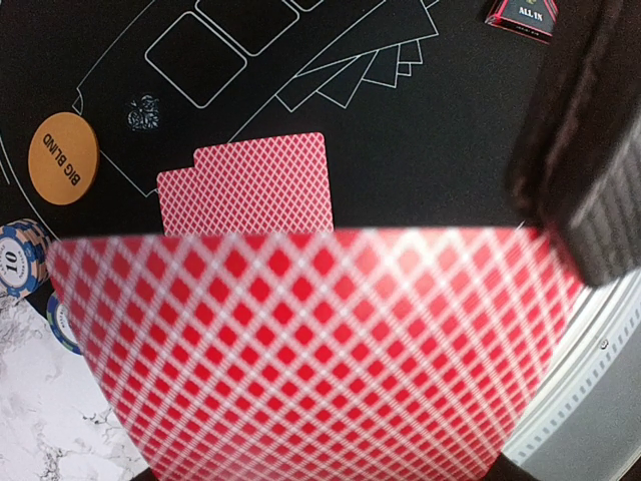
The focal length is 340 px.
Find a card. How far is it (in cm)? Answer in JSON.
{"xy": [265, 185], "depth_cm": 15.8}
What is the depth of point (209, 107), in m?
0.145
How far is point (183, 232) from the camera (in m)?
0.158
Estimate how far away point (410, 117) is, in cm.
16.0
